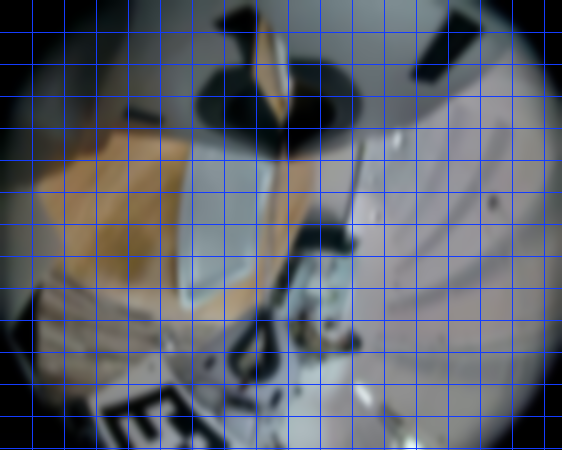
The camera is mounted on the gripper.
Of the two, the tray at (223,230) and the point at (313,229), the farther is the point at (313,229).
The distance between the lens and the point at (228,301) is 11.3 in.
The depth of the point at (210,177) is 7.3 in.
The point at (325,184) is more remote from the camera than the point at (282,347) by 26.1 in.
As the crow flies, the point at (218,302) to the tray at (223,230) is 6.7 in.
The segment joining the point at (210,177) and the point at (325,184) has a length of 27.7 in.
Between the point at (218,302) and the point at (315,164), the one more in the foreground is the point at (218,302).
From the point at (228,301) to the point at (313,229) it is 29.5 in.
